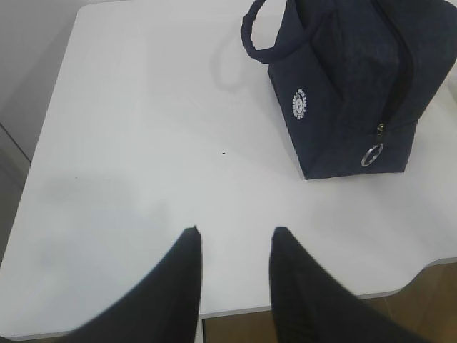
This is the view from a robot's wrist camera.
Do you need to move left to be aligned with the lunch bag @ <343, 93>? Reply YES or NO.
NO

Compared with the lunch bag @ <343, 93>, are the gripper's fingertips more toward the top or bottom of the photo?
bottom

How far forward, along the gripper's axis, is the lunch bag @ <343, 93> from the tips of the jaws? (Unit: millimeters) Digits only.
209

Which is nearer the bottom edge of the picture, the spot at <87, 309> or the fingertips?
the spot at <87, 309>

